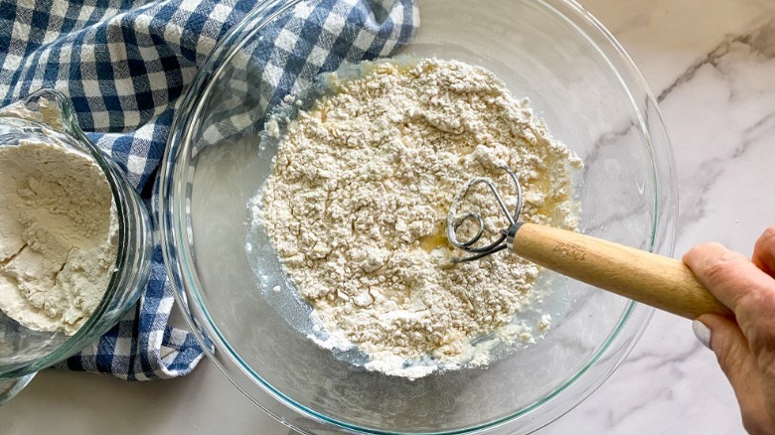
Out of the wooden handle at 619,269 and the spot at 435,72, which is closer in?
The wooden handle at 619,269.

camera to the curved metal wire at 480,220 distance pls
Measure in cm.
62.7 cm.

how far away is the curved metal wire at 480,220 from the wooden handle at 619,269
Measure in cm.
12.5 cm.

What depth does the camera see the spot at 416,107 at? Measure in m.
0.654 m.

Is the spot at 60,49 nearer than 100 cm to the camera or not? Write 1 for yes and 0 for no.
1

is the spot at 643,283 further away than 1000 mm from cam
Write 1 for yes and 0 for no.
0

